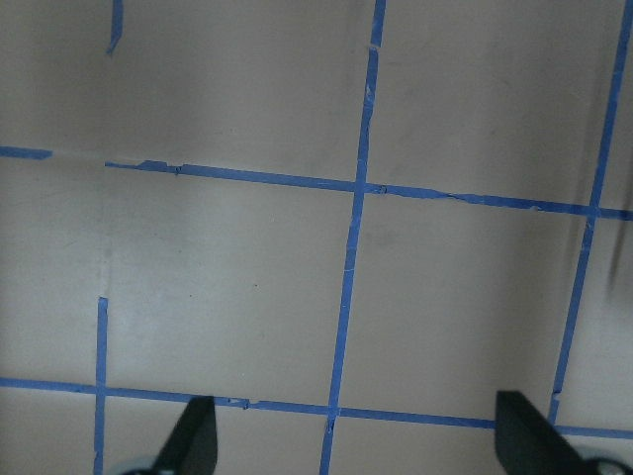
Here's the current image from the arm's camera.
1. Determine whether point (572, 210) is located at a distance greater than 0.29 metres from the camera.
Yep.
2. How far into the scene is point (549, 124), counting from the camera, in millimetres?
454 millimetres.
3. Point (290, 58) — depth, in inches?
17.3 inches.
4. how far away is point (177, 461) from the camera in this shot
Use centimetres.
11.0 centimetres.
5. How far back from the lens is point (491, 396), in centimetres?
49.8 centimetres.
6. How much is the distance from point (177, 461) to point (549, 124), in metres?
0.463 metres.
